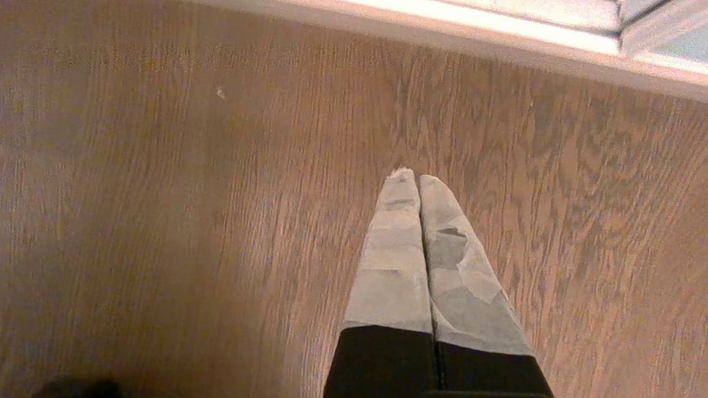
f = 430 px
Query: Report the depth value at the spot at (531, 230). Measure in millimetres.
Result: The spot at (531, 230) sits about 558 mm away.
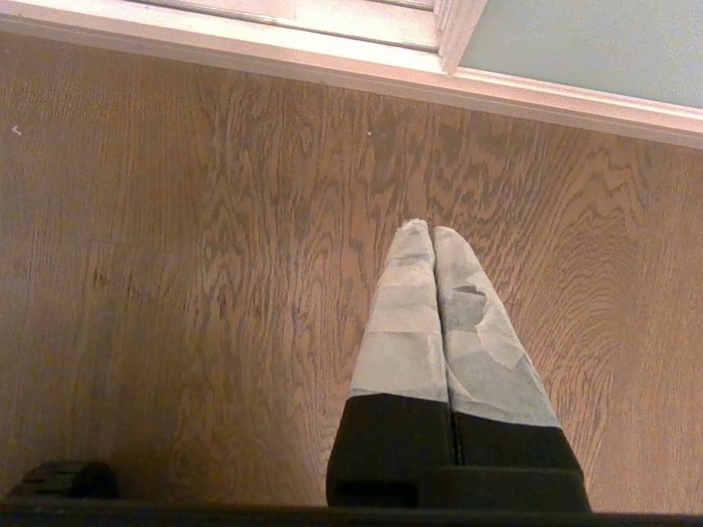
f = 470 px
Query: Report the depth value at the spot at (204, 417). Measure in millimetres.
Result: The spot at (204, 417) sits about 577 mm away.
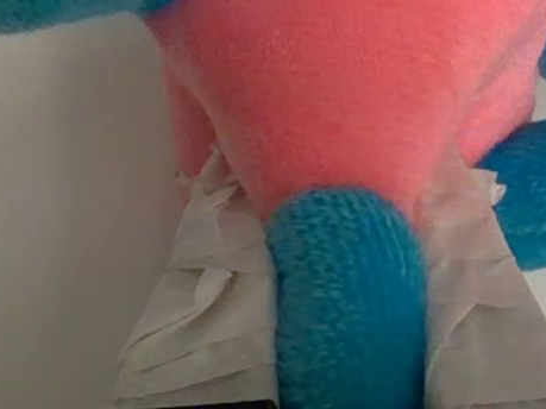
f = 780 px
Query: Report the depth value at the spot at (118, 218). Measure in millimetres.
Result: The spot at (118, 218) sits about 190 mm away.
